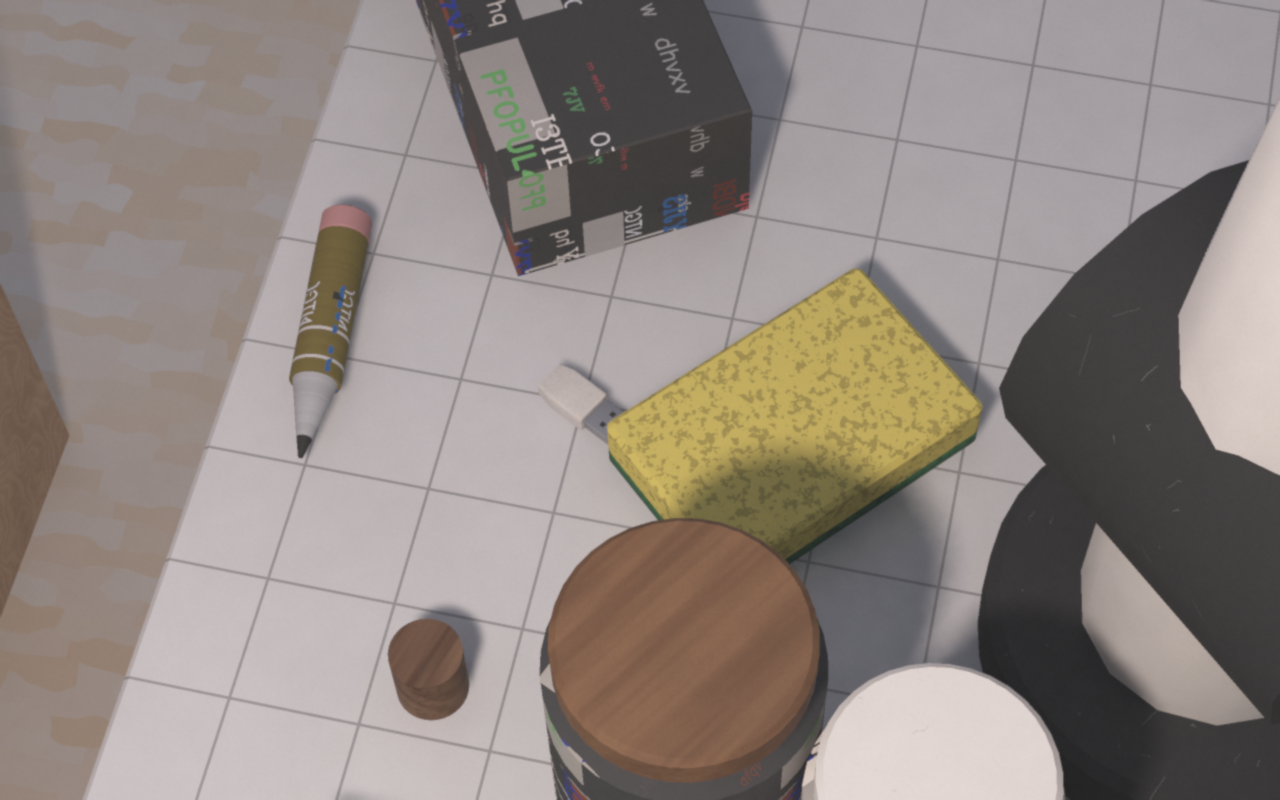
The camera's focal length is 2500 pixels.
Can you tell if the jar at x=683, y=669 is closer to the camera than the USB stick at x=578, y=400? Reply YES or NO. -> YES
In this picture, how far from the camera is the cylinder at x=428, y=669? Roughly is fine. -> 812 millimetres
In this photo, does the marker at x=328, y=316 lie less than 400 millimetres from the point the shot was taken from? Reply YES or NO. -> NO
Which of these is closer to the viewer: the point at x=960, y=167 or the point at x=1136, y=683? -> The point at x=1136, y=683
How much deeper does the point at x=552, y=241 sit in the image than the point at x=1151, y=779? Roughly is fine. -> 123 millimetres
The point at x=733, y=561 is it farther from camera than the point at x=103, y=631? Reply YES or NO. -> NO
